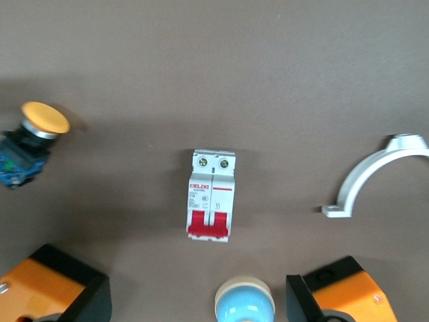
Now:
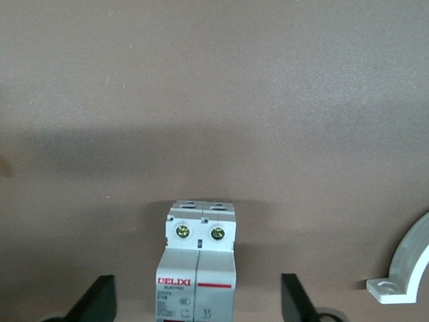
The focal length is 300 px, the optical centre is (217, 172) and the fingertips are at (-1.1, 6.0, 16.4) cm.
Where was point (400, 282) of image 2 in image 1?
[342, 204]
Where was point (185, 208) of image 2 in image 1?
[203, 151]
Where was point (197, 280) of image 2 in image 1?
[212, 185]
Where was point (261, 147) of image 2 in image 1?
[253, 114]
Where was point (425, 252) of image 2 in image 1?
[357, 181]
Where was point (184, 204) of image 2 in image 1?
[202, 149]
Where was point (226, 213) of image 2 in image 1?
[229, 153]
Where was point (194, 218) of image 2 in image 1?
[209, 154]
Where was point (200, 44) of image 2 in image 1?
[214, 44]
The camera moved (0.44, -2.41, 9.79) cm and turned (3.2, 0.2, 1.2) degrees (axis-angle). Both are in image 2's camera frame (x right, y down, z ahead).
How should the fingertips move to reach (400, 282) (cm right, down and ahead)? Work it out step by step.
In image 1: (342, 204)
Lens distortion: small
Corrected for the turn = (342, 204) rotated by (-3.2, -0.2, -1.2) degrees = (343, 218)
Disparity in y = 218 - 282 = -64 px
Pixels from centre = 218 - 172 = 46 px
Depth = (focal length × move down - pixels from centre × move ahead) / disparity = (300 × (-2.41) - 46 × 9.79) / (-64) = (-723 - 450.34) / (-64) = -1173.34 / (-64) = 18.3 cm
Right of the camera ≈ 11.3 cm
Down from the camera ≈ 6.8 cm
From the fingertips = (right, down, depth) - fingertips = (11.3, 6.8, 18.3) - (-1.1, 6.0, 16.4) = (12.4, 0.8, 1.9) cm
Between the fingers? no
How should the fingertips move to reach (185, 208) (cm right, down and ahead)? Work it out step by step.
In image 1: (203, 151)
Lens distortion: small
Corrected for the turn = (203, 151) rotated by (-3.2, -0.2, -1.2) degrees = (202, 168)
Disparity in y = 168 - 208 = -40 px
Pixels from centre = 168 - 172 = -4 px
Depth = (focal length × move down - pixels from centre × move ahead) / disparity = (300 × (-2.41) - (-4) × 9.79) / (-40) = (-723 - (-39.16)) / (-40) = -683.84 / (-40) = 17.1 cm
Right of the camera = (x - centre x) × depth / focal length = (185 - 217) × 17.1 / 300 = -1.8 cm
Down from the camera = (y - centre y) × depth / focal length = (208 - 172) × 17.1 / 300 = 2.1 cm
From the fingertips = (right, down, depth) - fingertips = (-1.8, 2.1, 17.1) - (-1.1, 6.0, 16.4) = (-0.7, -3.9, 0.7) cm
Between the fingers? no
